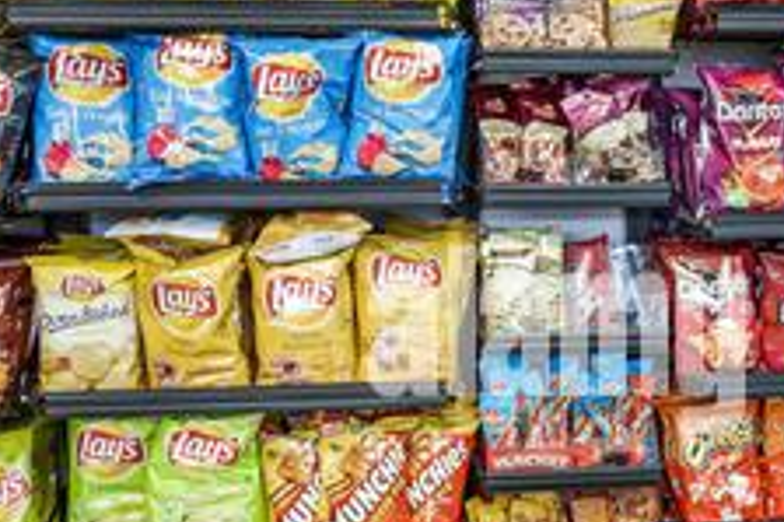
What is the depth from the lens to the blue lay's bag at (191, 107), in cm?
213.7
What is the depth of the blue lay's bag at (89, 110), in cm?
212.7
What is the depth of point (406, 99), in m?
2.174
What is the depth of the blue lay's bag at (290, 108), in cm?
216.6
